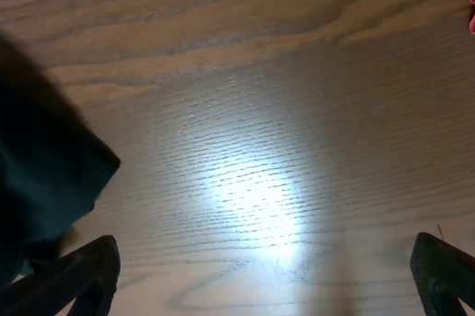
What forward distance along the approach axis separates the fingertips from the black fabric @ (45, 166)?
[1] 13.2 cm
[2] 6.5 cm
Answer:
1
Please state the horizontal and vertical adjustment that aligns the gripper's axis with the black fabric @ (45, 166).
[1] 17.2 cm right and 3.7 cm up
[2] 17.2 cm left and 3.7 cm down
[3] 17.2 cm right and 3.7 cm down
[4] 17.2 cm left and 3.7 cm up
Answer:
2
